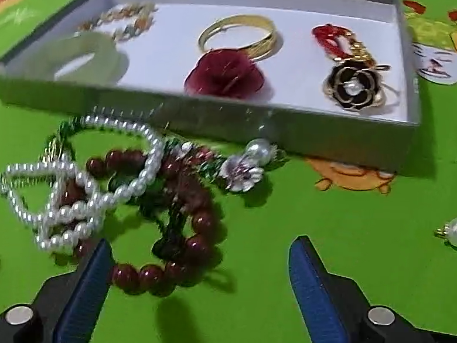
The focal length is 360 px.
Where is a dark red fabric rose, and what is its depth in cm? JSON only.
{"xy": [222, 71], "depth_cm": 20.8}
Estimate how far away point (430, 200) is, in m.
0.15
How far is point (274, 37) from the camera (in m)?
0.25
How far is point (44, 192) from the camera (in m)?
0.19
